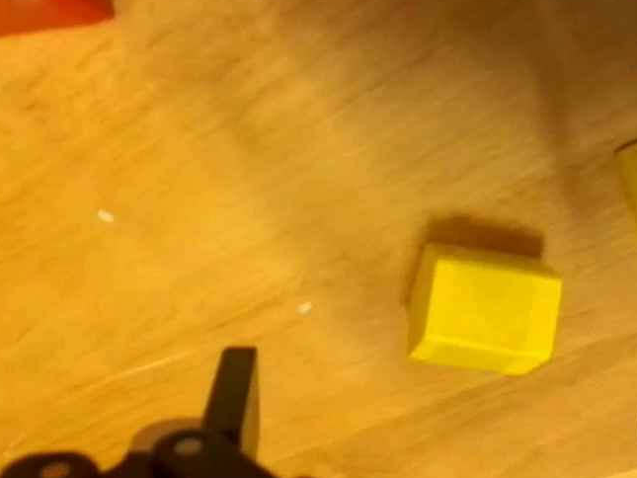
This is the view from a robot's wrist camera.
From the image, the width of the yellow cube at (487, 293) is estimated at 5 cm.
Measured from the camera, the yellow cube at (487, 293) is 22 cm away.
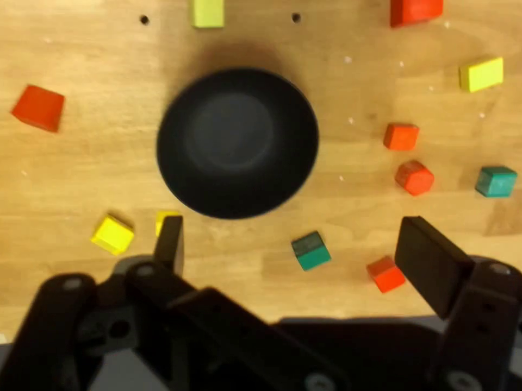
From the image, the width of the chunky red block at (413, 177) is estimated at 4 cm.
Measured from the camera, the green cube at (495, 180) is 50 cm away.
